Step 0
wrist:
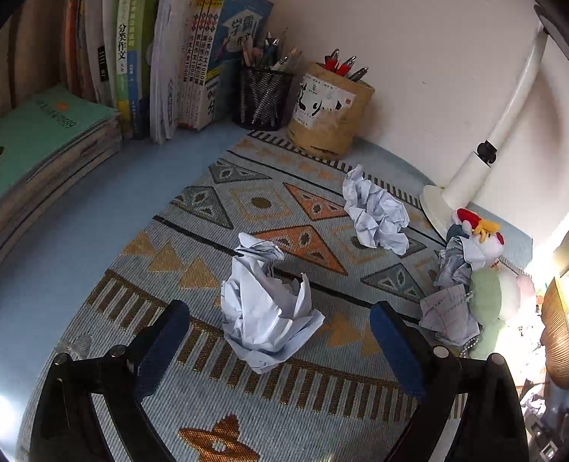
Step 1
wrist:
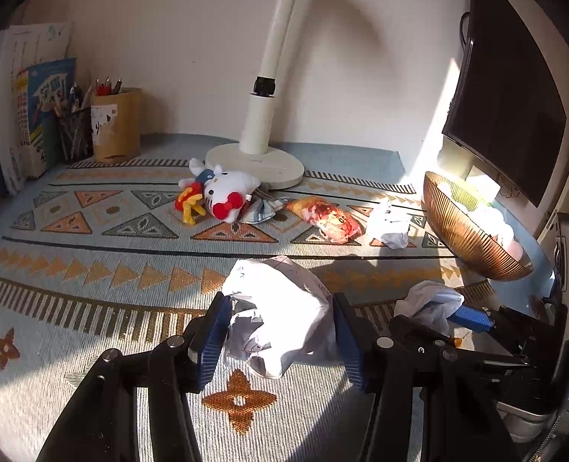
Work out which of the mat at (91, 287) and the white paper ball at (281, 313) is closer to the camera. the white paper ball
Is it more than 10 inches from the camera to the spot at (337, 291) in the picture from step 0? nope
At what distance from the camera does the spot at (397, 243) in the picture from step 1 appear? 9.8 inches
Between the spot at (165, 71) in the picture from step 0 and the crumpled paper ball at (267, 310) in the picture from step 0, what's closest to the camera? the crumpled paper ball at (267, 310) in the picture from step 0
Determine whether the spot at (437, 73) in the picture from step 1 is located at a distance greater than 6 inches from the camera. yep
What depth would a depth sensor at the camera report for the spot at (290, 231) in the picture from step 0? 7.7 inches
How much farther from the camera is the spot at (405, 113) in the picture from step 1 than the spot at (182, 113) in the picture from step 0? 6.7 inches
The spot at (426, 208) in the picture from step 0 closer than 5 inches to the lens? nope
